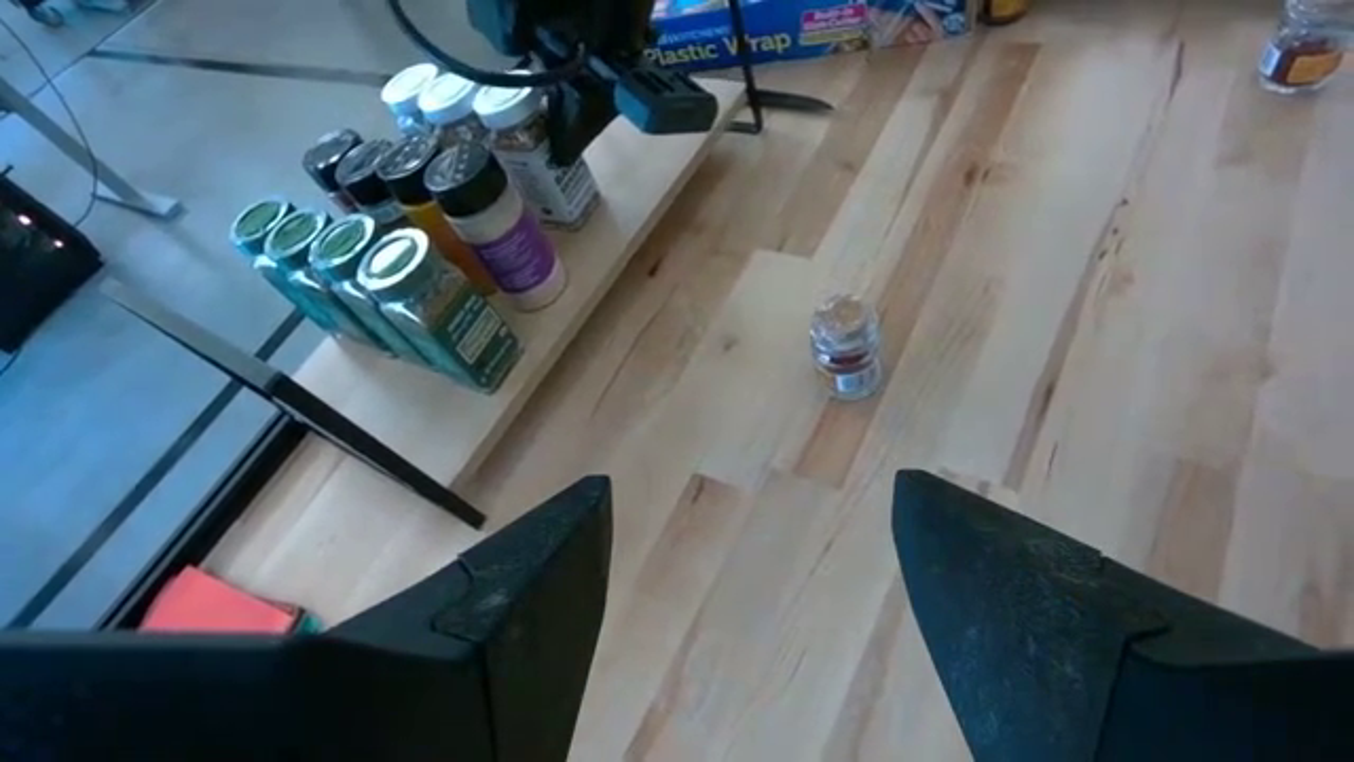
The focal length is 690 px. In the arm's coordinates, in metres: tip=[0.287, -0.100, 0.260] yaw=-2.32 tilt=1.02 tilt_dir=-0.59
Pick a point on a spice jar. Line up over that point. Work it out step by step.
Spice jar: pixel (407, 159)
Spot straight below the gripper: below the image
Error right in the image ≈ -0.214 m
Error up in the image ≈ 0.317 m
Image right, in the arm's axes = (cos(yaw), sin(yaw)) = (cos(-2.32), sin(-2.32)) = (-0.681, -0.732)
Image up, in the arm's axes = (-sin(yaw), cos(yaw)) = (0.732, -0.681)
Move = error right * image right + error up * image up = -0.214 * (-0.681, -0.732) + 0.317 * (0.732, -0.681) = (0.378, -0.059) m
New position = tip + move = (0.287, -0.100) + (0.378, -0.059) = (0.665, -0.159) m
Distance to move = sqrt(0.378^2 + (-0.059)^2) = 0.383 m
Lined up before moving (within 0.02 m)? 0.383 >= 0.02, so no
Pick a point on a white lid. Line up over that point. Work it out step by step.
White lid: pixel (449, 94)
Spot straight below the gripper: below the image
Error right in the image ≈ -0.201 m
Error up in the image ≈ 0.387 m
Image right, in the arm's axes = (cos(yaw), sin(yaw)) = (cos(-2.32), sin(-2.32)) = (-0.681, -0.732)
Image up, in the arm's axes = (-sin(yaw), cos(yaw)) = (0.732, -0.681)
Move = error right * image right + error up * image up = -0.201 * (-0.681, -0.732) + 0.387 * (0.732, -0.681) = (0.420, -0.116) m
New position = tip + move = (0.287, -0.100) + (0.420, -0.116) = (0.707, -0.216) m
Distance to move = sqrt(0.420^2 + (-0.116)^2) = 0.436 m
Lined up before moving (within 0.02 m)? 0.436 >= 0.02, so no
